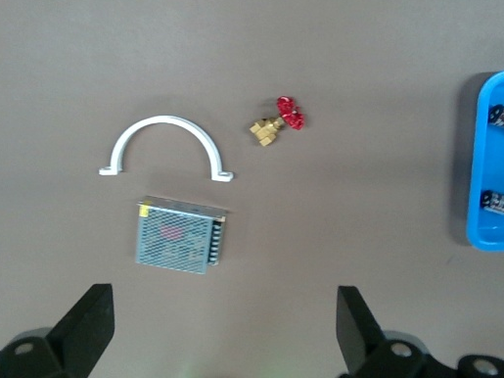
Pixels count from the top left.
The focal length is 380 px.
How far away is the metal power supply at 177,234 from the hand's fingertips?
17.0 inches.
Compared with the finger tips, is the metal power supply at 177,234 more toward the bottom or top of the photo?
Top.
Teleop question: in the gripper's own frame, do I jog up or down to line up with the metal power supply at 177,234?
Down.
